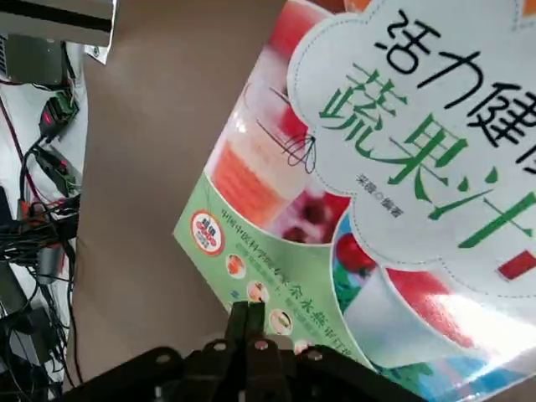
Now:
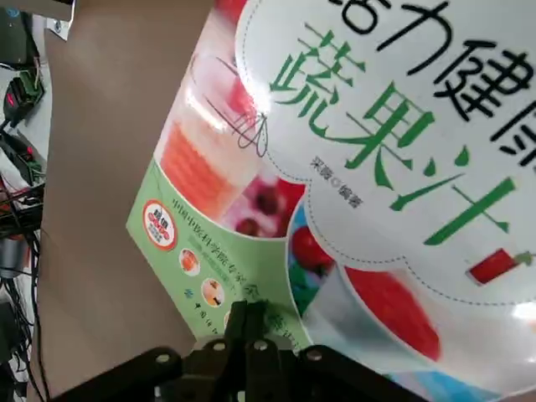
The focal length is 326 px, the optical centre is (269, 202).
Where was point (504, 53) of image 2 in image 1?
[527, 94]
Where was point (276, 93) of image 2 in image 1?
[325, 120]
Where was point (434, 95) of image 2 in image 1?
[467, 125]
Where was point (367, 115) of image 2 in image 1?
[408, 140]
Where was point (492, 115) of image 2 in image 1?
[517, 142]
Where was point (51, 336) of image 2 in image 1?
[87, 337]
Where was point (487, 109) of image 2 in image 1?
[513, 137]
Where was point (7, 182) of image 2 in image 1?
[41, 195]
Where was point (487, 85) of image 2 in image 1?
[512, 119]
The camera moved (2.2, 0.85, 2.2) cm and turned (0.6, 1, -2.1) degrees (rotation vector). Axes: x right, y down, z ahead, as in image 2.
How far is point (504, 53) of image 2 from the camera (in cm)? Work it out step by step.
Same point in image 1: (527, 94)
Lens distortion: small
Corrected for the turn = (527, 94) rotated by (-0.6, -1, 2.1) degrees = (521, 108)
Disparity in y = 108 − 53 = 55 px
Pixels from centre = 108 − 202 = -94 px
Depth = (focal length × move down − pixels from centre × move ahead) / disparity = (326 × 0.85 − (-94) × 2.2) / 55 = (277.1 − (-206.8)) / 55 = 483.9 / 55 = 8.8 cm
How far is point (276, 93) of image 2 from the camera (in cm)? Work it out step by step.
Same point in image 1: (325, 120)
Lens distortion: small
Corrected for the turn = (325, 120) rotated by (-0.6, -1, 2.1) degrees = (322, 126)
Disparity in x = 322 − 276 = 46 px
Pixels from centre = 322 − 269 = 53 px
Depth = (focal length × move right − pixels from centre × move ahead) / disparity = (326 × 2.2 − 53 × 2.2) / 46 = (717.2 − 116.6) / 46 = 600.6 / 46 = 13.1 cm
